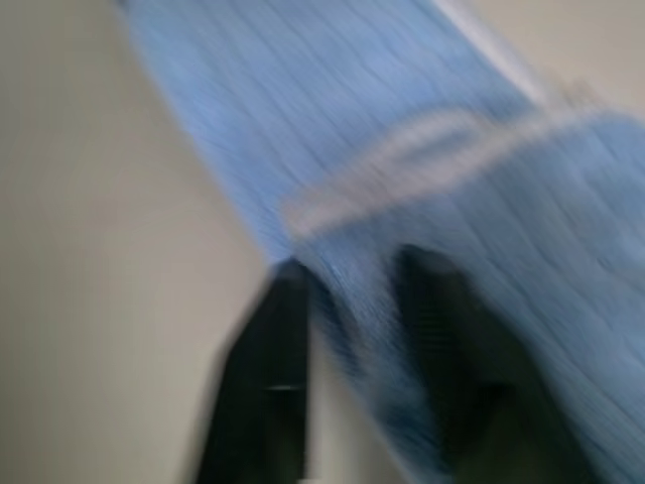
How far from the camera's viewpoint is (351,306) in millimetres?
91

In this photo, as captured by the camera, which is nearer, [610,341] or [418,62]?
[610,341]

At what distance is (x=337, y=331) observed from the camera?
0.090m

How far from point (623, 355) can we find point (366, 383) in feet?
0.194

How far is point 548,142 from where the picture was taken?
10.9 centimetres

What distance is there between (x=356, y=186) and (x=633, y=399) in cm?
7.9

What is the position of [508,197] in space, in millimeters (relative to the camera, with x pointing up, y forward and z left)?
(12, 103, -50)

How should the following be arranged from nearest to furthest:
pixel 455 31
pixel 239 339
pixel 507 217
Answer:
1. pixel 239 339
2. pixel 507 217
3. pixel 455 31

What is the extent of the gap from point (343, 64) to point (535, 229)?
7.8 cm

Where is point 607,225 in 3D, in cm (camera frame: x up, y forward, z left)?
(0.4, 9.9, -7.3)

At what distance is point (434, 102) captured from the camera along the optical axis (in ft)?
0.403

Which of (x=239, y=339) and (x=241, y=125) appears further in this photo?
(x=241, y=125)

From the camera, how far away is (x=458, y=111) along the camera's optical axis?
0.120 meters

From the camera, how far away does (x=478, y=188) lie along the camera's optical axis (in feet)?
0.343

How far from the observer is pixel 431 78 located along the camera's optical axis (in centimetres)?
12.8

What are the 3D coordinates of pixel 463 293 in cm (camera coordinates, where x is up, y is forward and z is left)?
(-1.0, 7.3, -2.7)

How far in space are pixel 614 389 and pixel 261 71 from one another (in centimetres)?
12.8

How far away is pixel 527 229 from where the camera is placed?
0.099 meters

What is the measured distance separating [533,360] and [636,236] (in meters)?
0.061

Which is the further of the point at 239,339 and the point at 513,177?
the point at 513,177

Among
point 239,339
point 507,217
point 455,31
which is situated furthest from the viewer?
point 455,31

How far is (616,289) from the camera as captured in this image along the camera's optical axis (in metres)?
0.095
